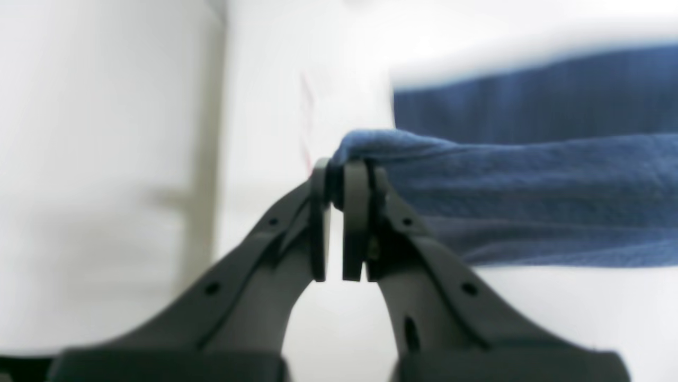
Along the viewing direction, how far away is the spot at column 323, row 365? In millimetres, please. 344
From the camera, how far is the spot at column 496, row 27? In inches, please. 15.1
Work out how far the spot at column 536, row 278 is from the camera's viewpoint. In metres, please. 0.296
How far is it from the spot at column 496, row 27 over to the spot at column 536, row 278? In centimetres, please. 32.1
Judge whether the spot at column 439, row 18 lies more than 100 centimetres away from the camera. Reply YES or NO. NO
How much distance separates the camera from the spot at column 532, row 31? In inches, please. 14.3
